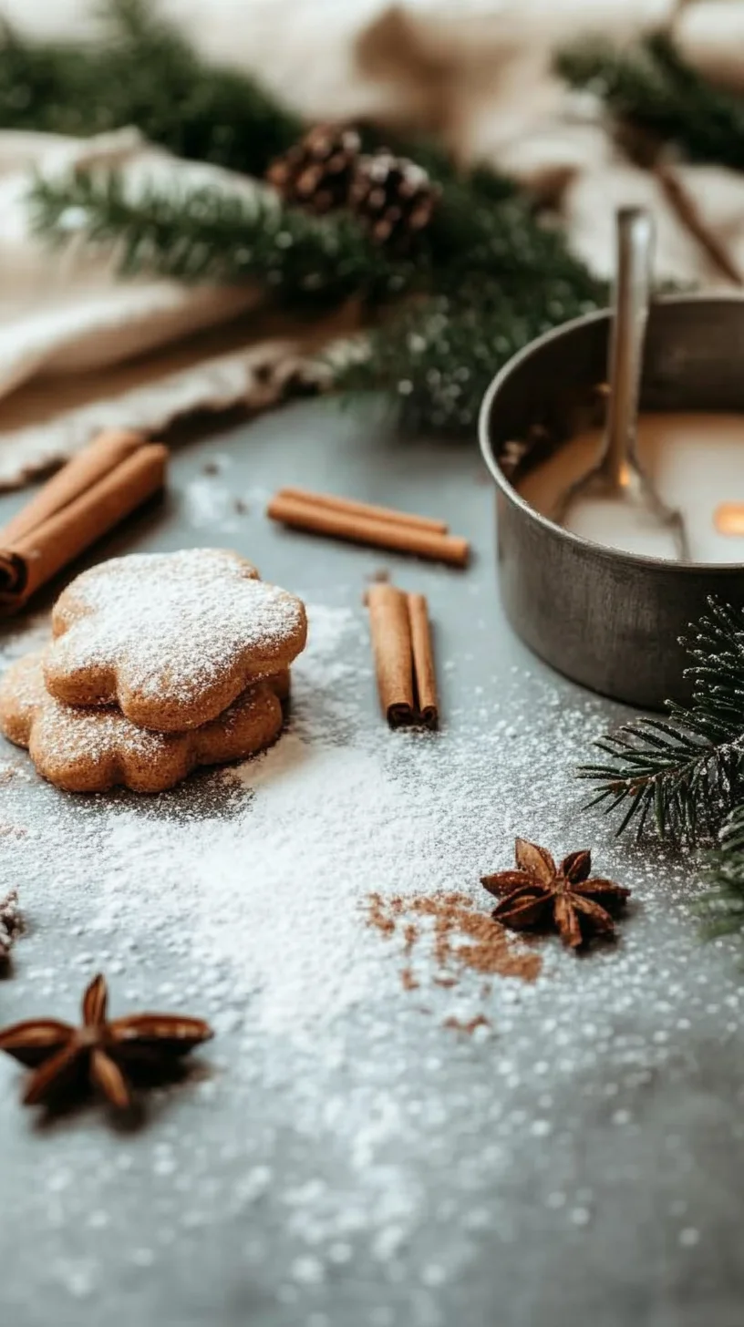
### Depth reading at the star anise at [554, 895] in cm?
49.2 cm

### Could you tell me how long the star anise at [554, 895] is in the real world in cm?
3.4 cm

### What distance is the gingerbread cookie at [169, 636] from the camera at in cm?
52.7 cm

### Give an estimate of the overall length of the gingerbread cookie at [169, 636]. Use cm.
6.8 cm

